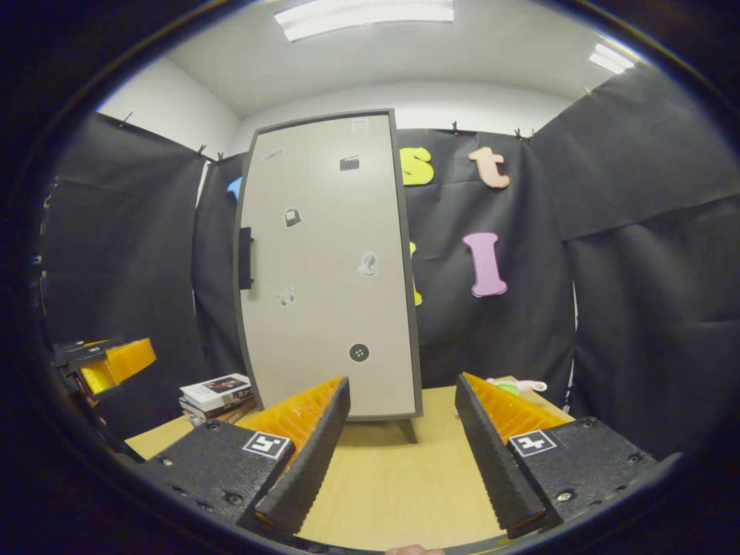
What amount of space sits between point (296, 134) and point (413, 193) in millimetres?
737

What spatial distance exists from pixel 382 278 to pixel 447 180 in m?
0.950

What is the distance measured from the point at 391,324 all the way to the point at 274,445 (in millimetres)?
404

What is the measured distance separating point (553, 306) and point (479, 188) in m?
0.785

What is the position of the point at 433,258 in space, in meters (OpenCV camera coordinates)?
(0.293, -0.101, 1.130)

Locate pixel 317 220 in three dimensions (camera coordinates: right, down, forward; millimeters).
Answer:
(-107, -132, 489)

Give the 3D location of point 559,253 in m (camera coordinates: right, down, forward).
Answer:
(0.959, -0.150, 1.007)

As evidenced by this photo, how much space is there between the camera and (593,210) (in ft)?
2.384

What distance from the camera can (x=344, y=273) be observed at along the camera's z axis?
47.4cm

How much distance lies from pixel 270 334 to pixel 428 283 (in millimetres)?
815

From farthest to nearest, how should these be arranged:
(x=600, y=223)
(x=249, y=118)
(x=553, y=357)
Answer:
(x=249, y=118) → (x=553, y=357) → (x=600, y=223)

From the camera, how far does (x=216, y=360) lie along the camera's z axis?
3.778 ft

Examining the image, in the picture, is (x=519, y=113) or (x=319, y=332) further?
(x=519, y=113)

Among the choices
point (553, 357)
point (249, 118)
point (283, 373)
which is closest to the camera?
point (283, 373)

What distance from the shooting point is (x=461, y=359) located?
42.64 inches

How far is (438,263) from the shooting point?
112.7 centimetres

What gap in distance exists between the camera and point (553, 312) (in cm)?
100.4

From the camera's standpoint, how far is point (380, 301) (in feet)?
1.524

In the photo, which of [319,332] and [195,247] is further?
[195,247]

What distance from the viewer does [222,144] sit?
1453mm

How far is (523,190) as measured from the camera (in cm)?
107.1

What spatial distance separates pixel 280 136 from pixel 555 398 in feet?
5.851

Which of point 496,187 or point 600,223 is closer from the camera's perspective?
point 600,223
